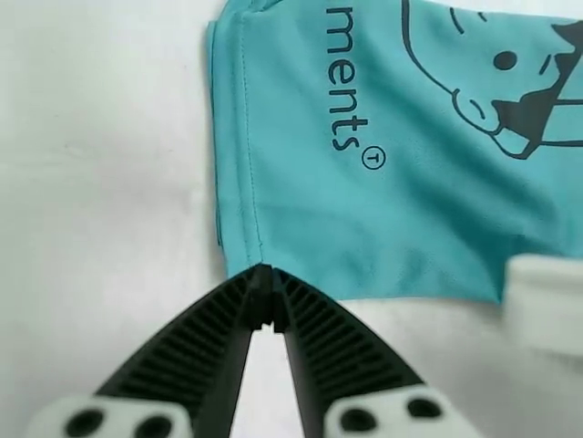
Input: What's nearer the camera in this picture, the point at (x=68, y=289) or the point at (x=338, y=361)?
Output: That's the point at (x=338, y=361).
